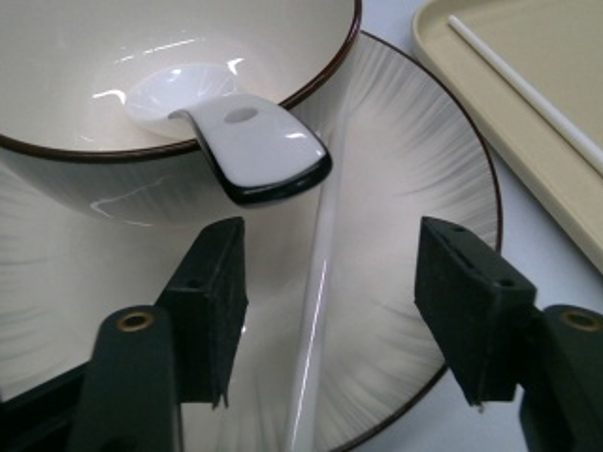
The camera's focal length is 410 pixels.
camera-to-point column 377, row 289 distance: 5.4 in.
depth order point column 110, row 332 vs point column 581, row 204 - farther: Point column 581, row 204.
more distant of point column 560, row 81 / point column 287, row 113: Point column 560, row 81.
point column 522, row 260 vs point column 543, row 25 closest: Point column 522, row 260.
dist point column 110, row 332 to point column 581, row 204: 6.8 in.
